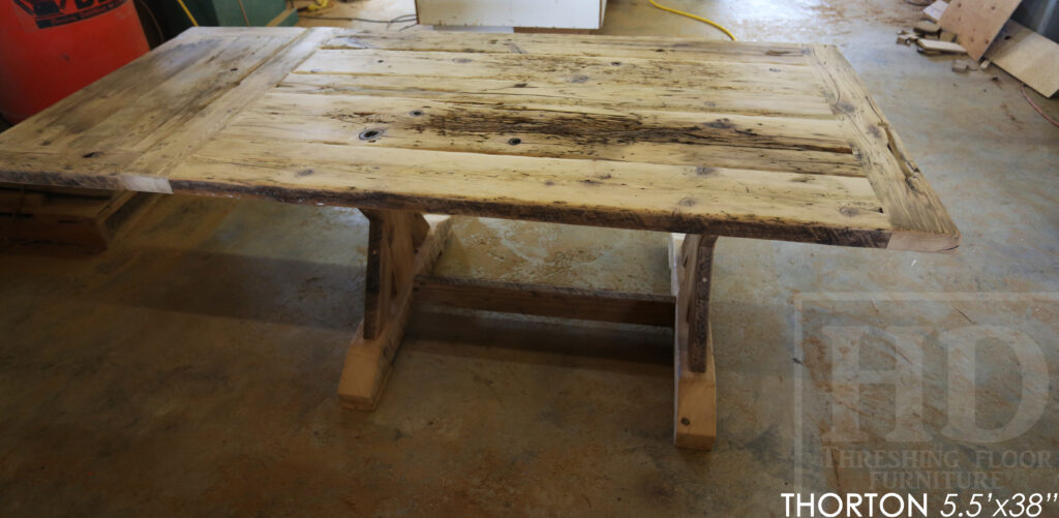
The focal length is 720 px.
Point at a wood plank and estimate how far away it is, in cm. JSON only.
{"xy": [540, 187], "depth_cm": 125.4}
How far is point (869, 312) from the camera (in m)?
2.025
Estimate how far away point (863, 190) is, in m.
1.255
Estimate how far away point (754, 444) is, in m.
1.680
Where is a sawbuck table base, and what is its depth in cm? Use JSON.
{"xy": [414, 279], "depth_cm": 195.7}
